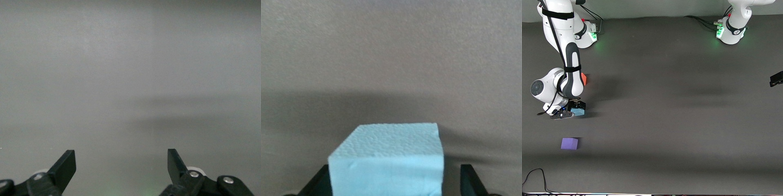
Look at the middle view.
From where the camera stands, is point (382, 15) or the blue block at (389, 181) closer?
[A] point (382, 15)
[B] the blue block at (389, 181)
B

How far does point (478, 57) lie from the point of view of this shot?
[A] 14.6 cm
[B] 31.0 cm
A

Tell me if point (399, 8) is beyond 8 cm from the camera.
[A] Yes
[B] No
A

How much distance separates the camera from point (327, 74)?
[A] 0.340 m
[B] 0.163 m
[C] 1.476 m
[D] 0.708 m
B

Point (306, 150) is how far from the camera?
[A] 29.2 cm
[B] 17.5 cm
B

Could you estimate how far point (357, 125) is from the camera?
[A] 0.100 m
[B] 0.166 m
B

